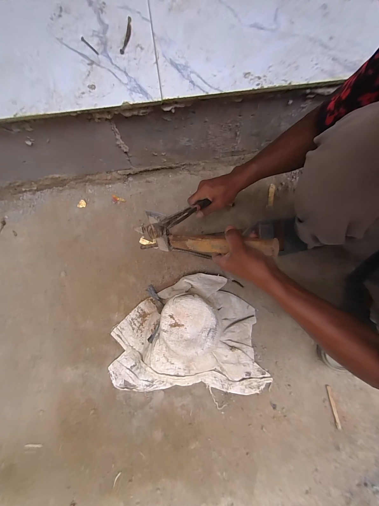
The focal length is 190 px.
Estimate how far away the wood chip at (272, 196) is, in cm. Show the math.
Edge pixels: (273, 183), (269, 206)
True size ≈ 7.5 cm
Apparent size = √((273 - 269)² + (206 - 183)²) = 23 px
Distance from the camera = focal length × true size / apparent size = 190 × 7.5 / 23 = 62.0 cm
